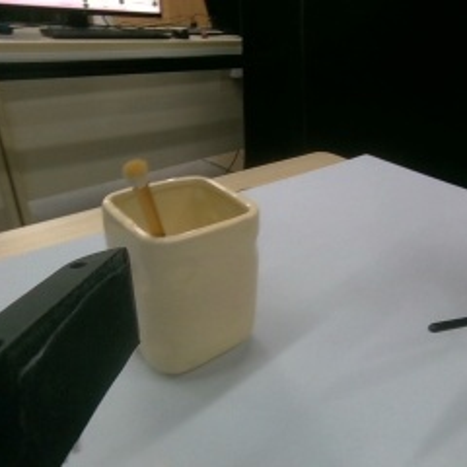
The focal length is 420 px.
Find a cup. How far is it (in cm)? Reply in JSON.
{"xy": [193, 265], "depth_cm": 24.7}
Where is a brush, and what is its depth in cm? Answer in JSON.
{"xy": [137, 168], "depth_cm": 20.4}
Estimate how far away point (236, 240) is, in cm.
26.4
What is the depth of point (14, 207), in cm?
133.9
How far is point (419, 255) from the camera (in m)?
0.46
